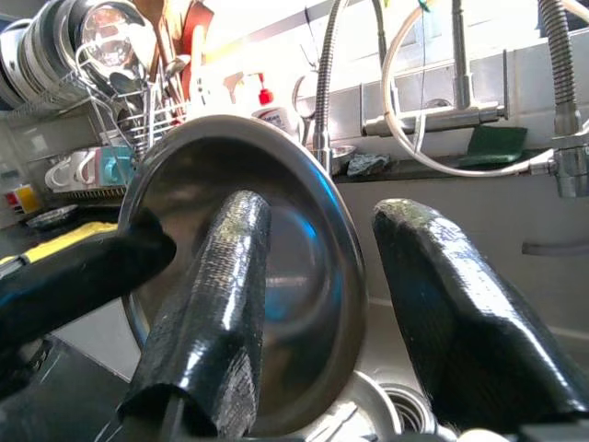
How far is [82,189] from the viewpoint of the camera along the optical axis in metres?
0.821

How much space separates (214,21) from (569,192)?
0.659m

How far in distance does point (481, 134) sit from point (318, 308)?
1.430 ft

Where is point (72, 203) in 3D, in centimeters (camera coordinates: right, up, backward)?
(-54.0, 3.2, -89.2)

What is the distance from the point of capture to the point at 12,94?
2.578 ft

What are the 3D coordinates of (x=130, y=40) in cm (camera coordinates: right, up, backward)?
(-29.8, 32.3, -66.8)

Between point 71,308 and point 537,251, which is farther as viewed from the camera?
point 537,251

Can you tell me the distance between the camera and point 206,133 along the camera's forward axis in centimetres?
14.0

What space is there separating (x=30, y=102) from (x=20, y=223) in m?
0.322

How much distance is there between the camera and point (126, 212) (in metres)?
0.166

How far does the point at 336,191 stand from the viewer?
0.377 ft

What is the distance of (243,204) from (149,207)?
80 millimetres

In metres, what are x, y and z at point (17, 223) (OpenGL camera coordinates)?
(-0.711, -0.019, -0.940)

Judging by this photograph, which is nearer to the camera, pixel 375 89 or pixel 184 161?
pixel 184 161

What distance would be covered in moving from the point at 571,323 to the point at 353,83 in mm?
447

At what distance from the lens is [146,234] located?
6.36 inches

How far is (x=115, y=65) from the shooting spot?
67.4 centimetres

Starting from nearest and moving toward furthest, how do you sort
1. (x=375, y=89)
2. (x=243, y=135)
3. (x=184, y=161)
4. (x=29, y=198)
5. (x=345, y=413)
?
(x=243, y=135) → (x=184, y=161) → (x=345, y=413) → (x=375, y=89) → (x=29, y=198)

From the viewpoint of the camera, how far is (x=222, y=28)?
70.4cm

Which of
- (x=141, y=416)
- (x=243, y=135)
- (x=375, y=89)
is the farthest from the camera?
(x=375, y=89)

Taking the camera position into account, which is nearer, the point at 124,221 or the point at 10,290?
the point at 10,290

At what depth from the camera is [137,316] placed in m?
0.172

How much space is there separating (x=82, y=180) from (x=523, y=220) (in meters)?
0.818
